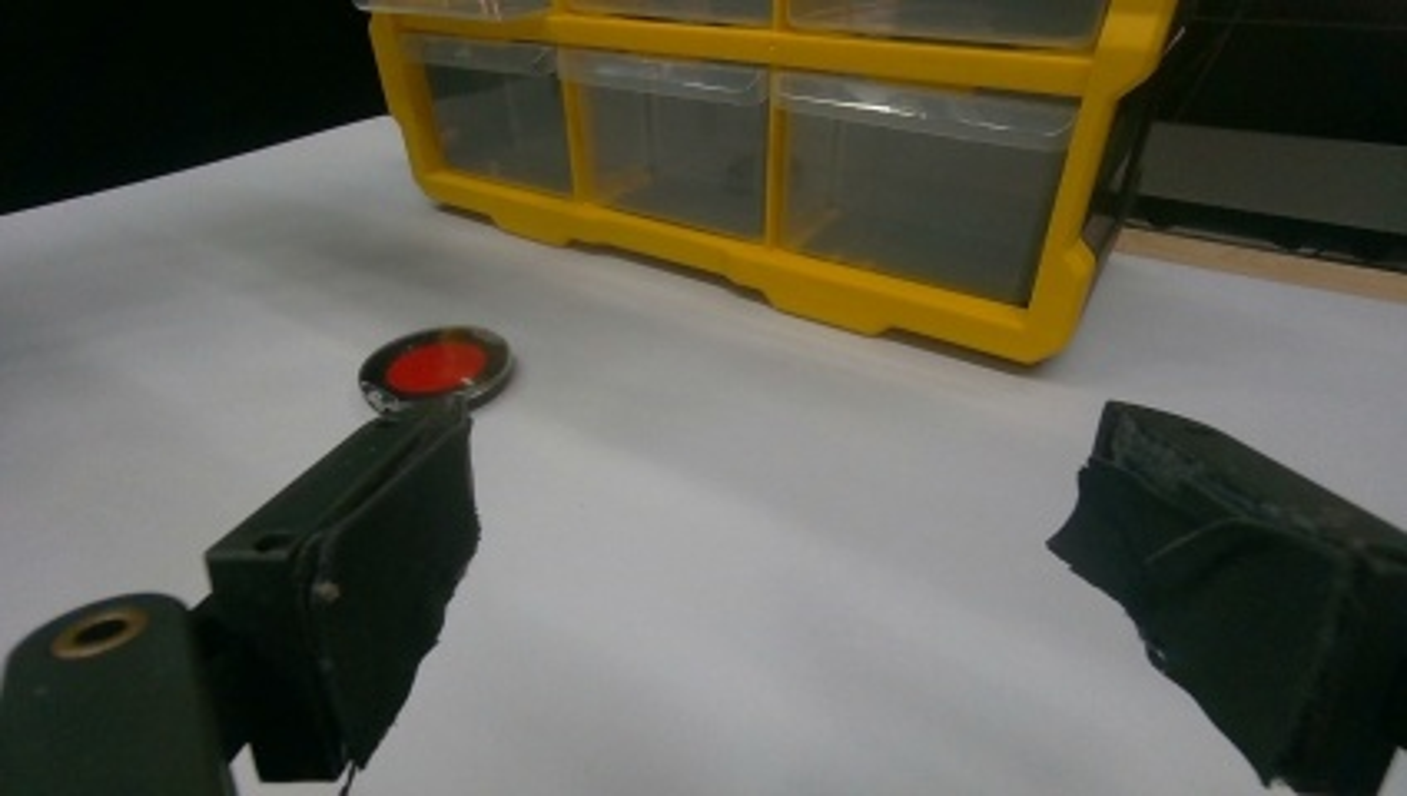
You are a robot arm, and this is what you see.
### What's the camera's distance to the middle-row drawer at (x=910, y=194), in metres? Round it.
~0.29 m

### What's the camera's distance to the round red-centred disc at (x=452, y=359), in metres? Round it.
~0.30 m

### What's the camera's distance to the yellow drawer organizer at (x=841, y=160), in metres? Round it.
~0.30 m

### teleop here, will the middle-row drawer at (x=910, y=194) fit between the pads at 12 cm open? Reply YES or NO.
YES

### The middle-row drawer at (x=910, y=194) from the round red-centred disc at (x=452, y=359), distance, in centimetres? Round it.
~20 cm

